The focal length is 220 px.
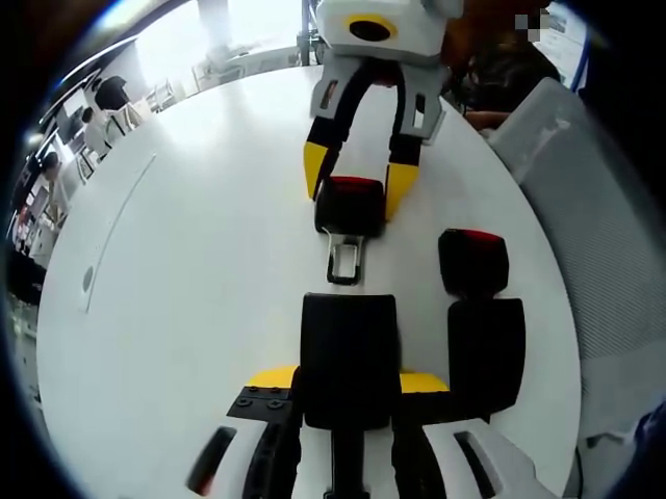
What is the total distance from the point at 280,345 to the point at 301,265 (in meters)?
0.057

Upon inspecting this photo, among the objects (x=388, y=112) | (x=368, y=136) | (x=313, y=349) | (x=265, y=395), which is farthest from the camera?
(x=388, y=112)

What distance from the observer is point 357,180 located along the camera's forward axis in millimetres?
158

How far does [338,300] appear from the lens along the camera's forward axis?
0.361 feet

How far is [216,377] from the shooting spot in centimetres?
11.6

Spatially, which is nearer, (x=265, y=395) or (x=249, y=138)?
(x=265, y=395)

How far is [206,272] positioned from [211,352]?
6.3 centimetres

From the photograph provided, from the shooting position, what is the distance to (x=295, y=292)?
144 mm

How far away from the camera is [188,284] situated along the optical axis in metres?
0.145

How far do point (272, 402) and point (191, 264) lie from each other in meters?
0.140

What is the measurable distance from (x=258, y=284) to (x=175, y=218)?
0.436 ft

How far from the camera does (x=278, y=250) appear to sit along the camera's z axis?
0.159 meters

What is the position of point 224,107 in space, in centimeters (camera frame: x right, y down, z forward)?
(-23.9, -31.8, 30.8)

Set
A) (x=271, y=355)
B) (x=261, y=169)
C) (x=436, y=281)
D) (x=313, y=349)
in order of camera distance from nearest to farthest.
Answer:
(x=313, y=349) < (x=271, y=355) < (x=436, y=281) < (x=261, y=169)

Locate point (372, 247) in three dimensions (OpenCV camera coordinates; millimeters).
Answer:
(21, -13, 160)

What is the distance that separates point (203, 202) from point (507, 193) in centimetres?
33.6

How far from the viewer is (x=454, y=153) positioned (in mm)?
225

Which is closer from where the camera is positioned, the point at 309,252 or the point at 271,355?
the point at 271,355

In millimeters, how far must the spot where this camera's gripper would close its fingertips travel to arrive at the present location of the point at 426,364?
50

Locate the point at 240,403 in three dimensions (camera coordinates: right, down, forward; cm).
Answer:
(-3.9, 5.3, 6.6)

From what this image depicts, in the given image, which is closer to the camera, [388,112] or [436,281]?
[436,281]

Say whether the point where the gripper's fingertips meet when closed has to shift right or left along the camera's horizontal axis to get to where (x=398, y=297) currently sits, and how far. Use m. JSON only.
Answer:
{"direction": "right", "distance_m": 0.033}

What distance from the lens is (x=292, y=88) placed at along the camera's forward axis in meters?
0.330

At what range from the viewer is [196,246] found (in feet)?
0.525

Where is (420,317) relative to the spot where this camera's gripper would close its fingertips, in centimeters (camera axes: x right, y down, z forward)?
(4.8, -2.4, 2.2)

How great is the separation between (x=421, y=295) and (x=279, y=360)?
103 mm

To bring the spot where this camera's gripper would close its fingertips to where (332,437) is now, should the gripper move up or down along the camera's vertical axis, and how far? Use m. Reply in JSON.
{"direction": "down", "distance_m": 0.032}
